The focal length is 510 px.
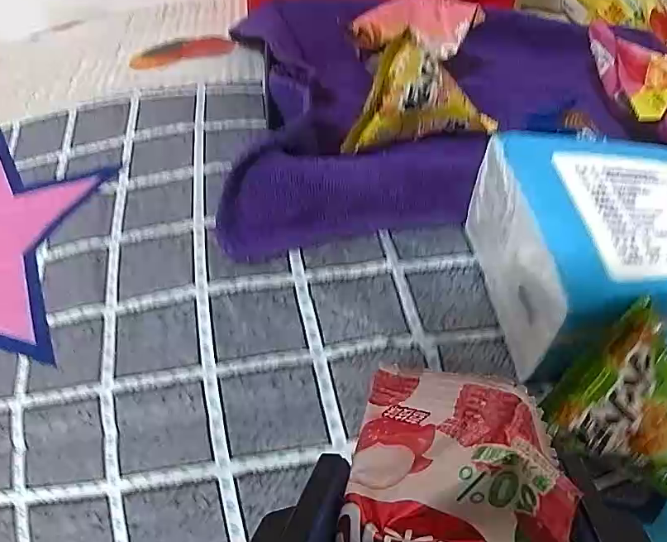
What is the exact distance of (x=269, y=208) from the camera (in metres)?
0.214

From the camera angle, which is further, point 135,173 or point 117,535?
point 135,173

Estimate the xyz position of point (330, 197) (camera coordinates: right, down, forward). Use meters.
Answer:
(-0.002, -0.031, 0.214)

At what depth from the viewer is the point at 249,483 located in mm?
159

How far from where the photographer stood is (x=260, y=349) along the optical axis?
0.192 metres

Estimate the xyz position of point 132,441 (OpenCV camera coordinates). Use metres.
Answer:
(-0.075, 0.058, 0.167)

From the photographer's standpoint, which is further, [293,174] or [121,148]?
[121,148]

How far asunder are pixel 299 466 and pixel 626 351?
11.7 cm

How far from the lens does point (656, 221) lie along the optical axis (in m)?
0.169

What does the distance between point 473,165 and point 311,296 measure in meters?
0.090

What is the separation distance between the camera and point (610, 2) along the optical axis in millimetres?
401

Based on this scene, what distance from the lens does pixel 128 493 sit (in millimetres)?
155

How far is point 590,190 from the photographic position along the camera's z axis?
0.576 ft

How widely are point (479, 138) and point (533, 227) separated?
0.440 ft

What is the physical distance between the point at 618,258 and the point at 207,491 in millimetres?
163

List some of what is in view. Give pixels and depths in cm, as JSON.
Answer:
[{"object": "blue tissue pack", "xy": [632, 235], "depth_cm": 16.3}, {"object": "grey checked bedcover", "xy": [128, 384], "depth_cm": 18.1}, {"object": "green triangular snack bag", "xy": [632, 417], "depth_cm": 13.6}]

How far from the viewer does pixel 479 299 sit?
0.213 metres

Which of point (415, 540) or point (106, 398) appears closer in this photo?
point (415, 540)
